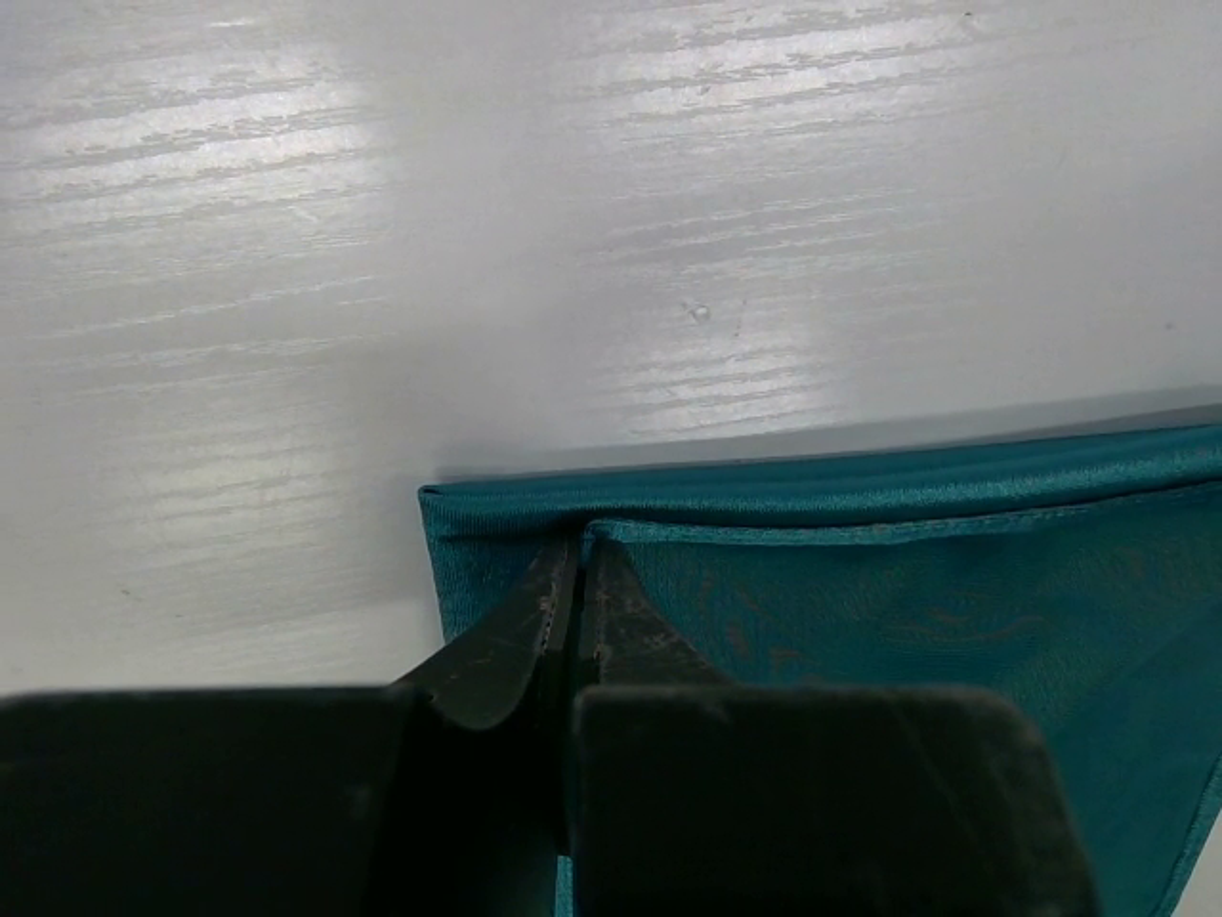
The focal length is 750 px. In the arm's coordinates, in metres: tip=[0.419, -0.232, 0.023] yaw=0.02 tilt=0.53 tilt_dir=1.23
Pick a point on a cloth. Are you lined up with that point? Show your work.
Cloth: at (1045, 574)
Going straight down, the gripper lands at: (580, 531)
Gap right in the picture ≈ 0.117 m
Gap up in the picture ≈ -0.024 m
Picture right, in the arm's axes = (cos(yaw), sin(yaw)) = (cos(0.02), sin(0.02)) = (1.000, 0.020)
Picture up, in the arm's axes = (-sin(yaw), cos(yaw)) = (-0.020, 1.000)
Move = gap right * picture right + gap up * picture up = 0.117 * (1.000, 0.020) + (-0.024) * (-0.020, 1.000) = (0.117, -0.022) m
Goal = tip + move = (0.419, -0.232) + (0.117, -0.022) = (0.536, -0.254) m
Length of the move = sqrt(0.117^2 + (-0.022)^2) = 0.119 m
Lined up (within 0.02 m)? 0.119 >= 0.02, so no
